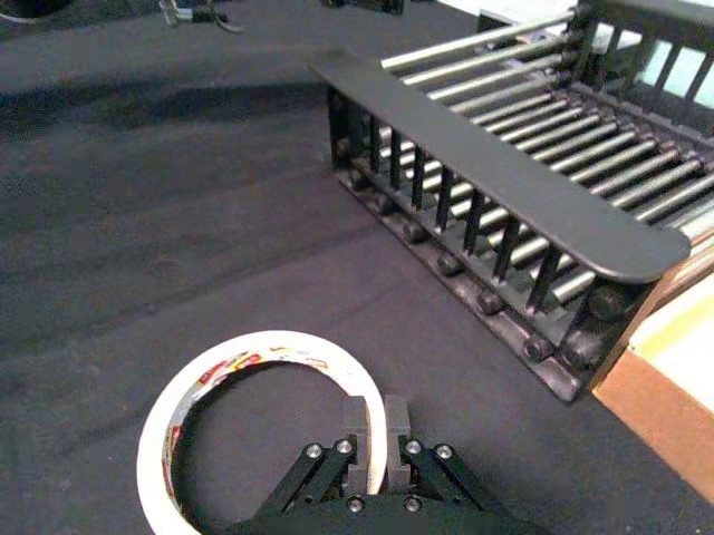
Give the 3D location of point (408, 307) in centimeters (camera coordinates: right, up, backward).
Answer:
(2.6, -1.7, -23.4)

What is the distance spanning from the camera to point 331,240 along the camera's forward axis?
0.905 feet

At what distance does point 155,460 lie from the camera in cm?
16.3

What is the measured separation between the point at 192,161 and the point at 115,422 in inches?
8.89

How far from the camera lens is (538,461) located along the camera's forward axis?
0.174 metres

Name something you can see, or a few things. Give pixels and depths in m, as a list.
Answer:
- black box (491, 167): 0.165 m

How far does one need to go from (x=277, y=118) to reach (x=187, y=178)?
0.110 metres

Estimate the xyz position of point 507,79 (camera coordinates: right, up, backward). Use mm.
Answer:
(116, 154, -344)

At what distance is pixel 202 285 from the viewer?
252mm

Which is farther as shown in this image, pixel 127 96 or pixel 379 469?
pixel 127 96

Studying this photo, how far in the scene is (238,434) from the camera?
18.7 centimetres

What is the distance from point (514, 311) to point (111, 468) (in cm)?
18.8

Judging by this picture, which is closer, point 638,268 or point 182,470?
point 638,268

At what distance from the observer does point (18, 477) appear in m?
0.179

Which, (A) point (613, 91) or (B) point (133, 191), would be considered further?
(A) point (613, 91)

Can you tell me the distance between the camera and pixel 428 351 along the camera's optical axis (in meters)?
0.213

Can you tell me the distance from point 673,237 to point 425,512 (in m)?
0.112

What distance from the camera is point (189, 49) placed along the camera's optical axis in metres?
0.549
